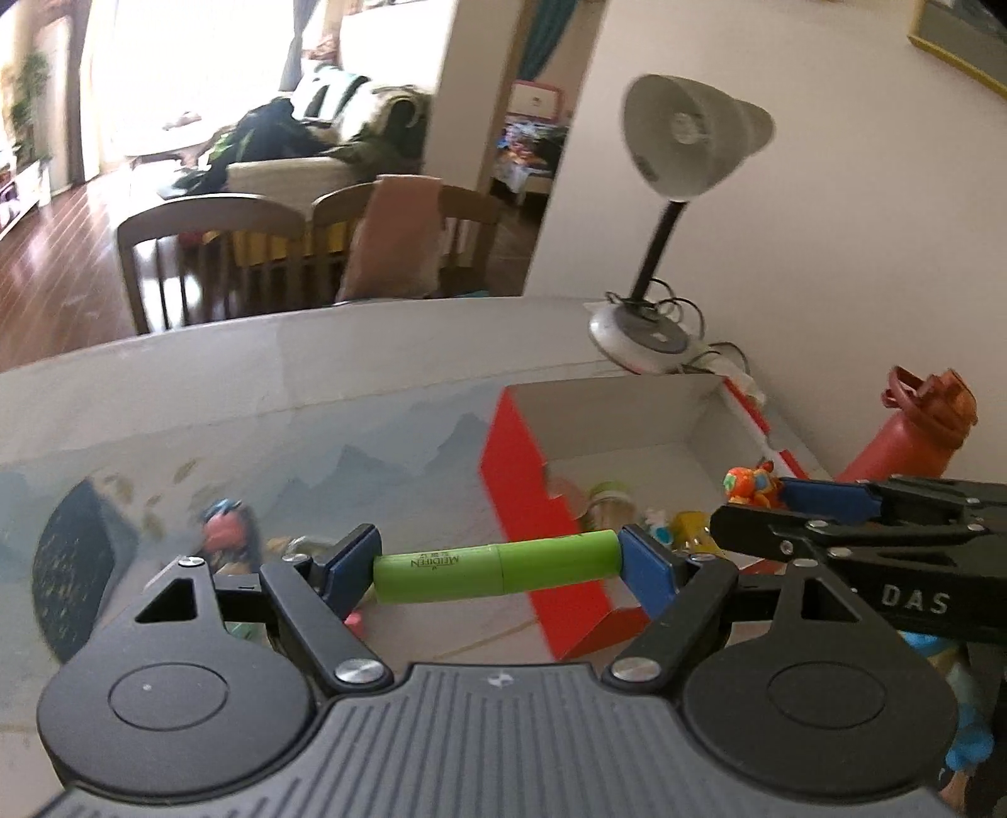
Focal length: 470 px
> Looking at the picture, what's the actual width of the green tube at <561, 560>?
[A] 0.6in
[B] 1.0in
[A]
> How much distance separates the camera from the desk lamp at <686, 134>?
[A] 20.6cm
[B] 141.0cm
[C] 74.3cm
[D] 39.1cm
[D]
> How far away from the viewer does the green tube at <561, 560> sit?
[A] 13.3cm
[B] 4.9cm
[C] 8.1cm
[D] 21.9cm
[A]
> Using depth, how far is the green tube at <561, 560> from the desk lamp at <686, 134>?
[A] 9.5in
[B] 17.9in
[B]
